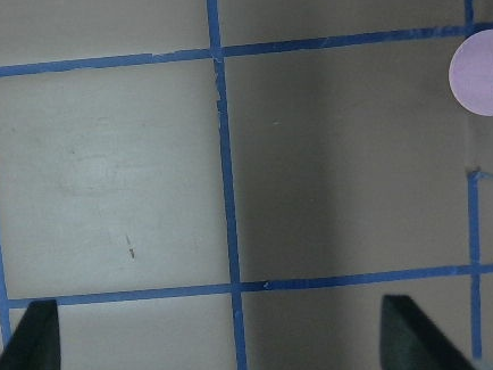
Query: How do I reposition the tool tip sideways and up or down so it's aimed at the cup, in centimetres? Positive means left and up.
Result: -24.4, +6.3
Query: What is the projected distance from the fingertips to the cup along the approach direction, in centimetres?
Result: 28.0
